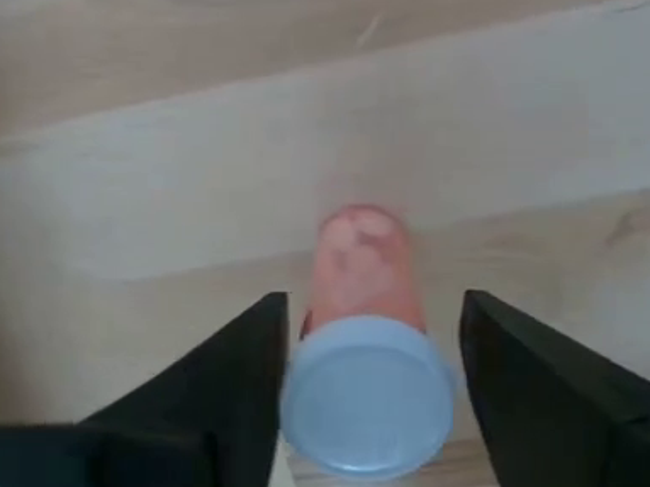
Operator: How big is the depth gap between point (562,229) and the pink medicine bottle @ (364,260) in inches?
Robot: 1.1 inches
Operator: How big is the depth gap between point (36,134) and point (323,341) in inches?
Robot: 2.1 inches
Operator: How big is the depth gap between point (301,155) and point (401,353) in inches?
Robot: 2.1 inches
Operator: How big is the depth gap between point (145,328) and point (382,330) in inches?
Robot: 3.0 inches
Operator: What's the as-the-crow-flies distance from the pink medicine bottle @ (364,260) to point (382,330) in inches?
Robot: 1.2 inches
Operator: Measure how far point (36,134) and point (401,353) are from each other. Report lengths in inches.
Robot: 4.2 inches
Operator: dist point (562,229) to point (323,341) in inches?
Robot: 3.3 inches
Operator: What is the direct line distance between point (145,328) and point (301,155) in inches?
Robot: 2.8 inches
